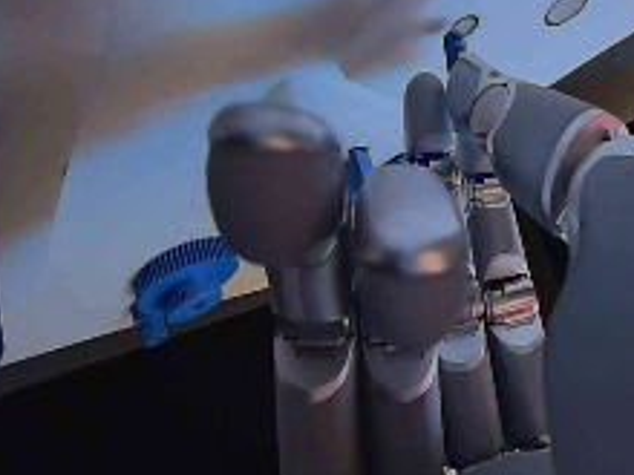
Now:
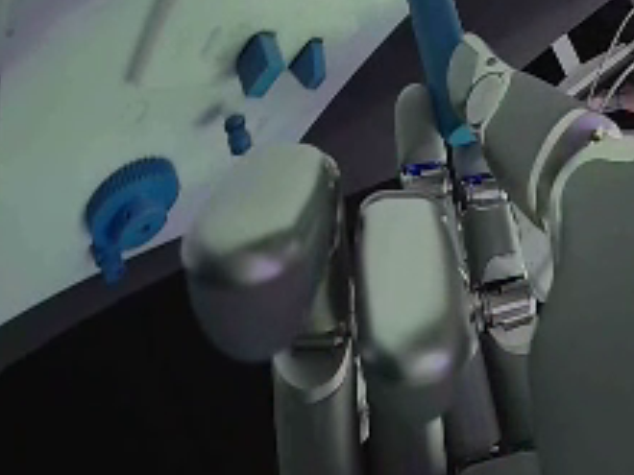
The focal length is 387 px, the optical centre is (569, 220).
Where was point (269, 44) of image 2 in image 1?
[362, 158]
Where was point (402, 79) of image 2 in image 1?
hidden
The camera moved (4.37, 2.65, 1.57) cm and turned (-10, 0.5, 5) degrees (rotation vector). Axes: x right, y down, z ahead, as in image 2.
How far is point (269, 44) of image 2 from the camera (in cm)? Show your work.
In image 1: (362, 158)
Lens distortion: too large to triangulate
Estimated depth ≈ 14.7 cm
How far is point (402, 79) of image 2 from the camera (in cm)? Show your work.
In image 1: hidden, so can't triangulate
Estimated depth ≈ 35.4 cm
